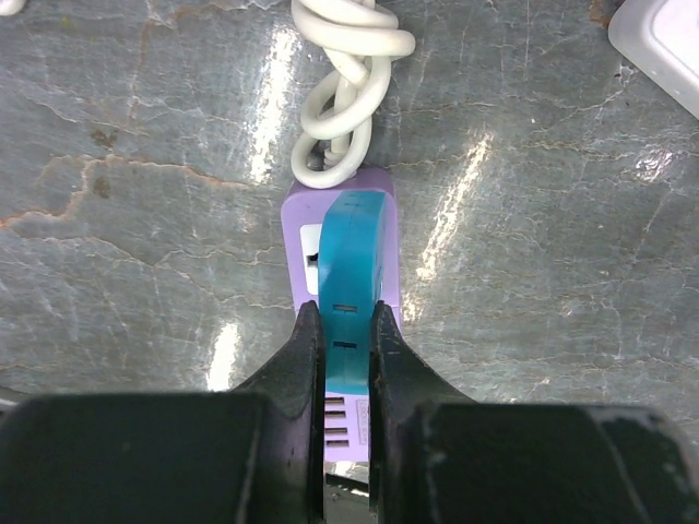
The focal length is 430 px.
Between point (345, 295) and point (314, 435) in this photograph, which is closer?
point (314, 435)

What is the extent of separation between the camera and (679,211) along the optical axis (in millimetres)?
199

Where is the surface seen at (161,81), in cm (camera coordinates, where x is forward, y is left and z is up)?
(18.6, 8.5, 8.0)

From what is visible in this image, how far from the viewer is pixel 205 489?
0.108ft

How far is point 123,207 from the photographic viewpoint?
0.700 feet

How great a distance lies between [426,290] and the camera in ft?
0.739

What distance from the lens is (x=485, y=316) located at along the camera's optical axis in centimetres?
23.0

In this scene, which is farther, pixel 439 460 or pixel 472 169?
pixel 472 169

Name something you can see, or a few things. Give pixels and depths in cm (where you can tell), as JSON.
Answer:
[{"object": "purple power strip", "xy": [390, 218]}, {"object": "teal plug", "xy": [352, 263], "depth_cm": 12.7}, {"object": "coiled white cable", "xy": [344, 98]}]

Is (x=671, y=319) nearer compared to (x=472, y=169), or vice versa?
(x=472, y=169)

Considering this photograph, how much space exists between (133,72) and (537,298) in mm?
221

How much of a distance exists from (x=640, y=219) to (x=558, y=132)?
61 millimetres

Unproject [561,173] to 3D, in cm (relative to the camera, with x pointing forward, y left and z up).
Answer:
(19.4, -9.4, 4.1)

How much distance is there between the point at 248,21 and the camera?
0.173m

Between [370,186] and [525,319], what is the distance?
0.380 ft

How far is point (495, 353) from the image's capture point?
0.789 ft

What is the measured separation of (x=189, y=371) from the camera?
0.259 metres

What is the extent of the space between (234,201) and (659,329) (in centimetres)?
23.3
